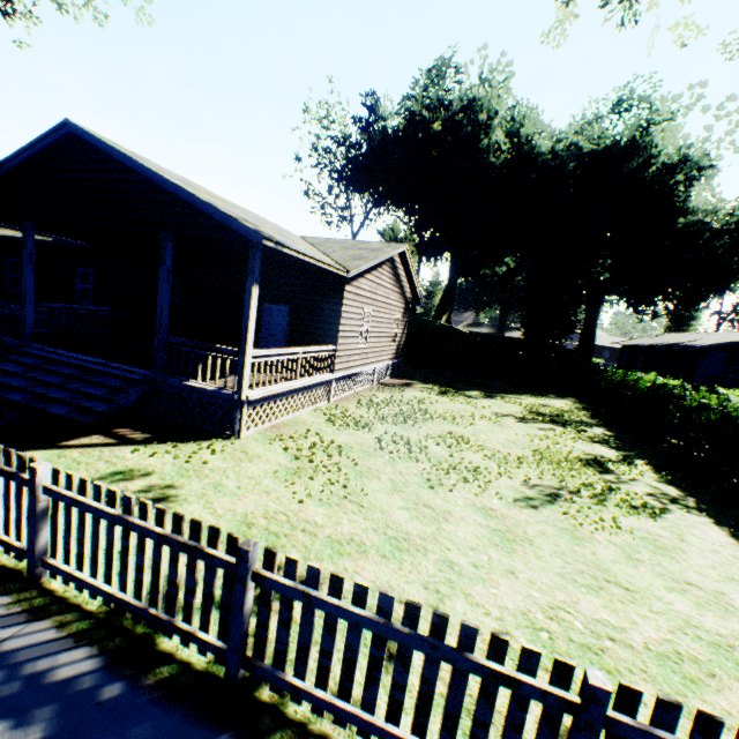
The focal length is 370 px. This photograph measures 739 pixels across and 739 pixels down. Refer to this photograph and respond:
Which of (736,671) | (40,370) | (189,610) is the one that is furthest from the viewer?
(40,370)

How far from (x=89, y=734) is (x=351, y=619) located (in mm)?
1954

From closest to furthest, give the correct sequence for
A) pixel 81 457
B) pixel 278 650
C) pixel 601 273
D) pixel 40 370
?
1. pixel 278 650
2. pixel 81 457
3. pixel 40 370
4. pixel 601 273

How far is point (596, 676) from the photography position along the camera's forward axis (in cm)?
222

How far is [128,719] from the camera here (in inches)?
106

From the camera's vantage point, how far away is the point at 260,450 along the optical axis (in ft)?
26.7

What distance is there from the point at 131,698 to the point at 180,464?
451cm

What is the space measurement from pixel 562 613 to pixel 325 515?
345cm

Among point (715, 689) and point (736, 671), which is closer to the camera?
point (715, 689)

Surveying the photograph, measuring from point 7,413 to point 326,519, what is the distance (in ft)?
25.4

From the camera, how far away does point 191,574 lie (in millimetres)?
3242

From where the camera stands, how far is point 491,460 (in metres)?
9.73

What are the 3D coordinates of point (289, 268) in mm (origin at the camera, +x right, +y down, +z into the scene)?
(-2776, -3495, 12781)

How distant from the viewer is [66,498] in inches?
143

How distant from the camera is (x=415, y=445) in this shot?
10.0 m

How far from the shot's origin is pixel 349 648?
9.16 ft

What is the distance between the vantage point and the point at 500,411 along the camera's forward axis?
53.2 feet

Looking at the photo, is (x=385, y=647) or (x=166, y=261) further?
(x=166, y=261)

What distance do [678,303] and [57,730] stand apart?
47.2 meters

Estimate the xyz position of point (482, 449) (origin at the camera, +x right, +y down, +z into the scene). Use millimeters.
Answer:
(3175, 2264, 10422)

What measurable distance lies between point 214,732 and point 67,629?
1715 millimetres

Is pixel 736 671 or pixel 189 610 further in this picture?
pixel 736 671

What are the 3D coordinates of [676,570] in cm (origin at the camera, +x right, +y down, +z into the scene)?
(483, 317, 582)
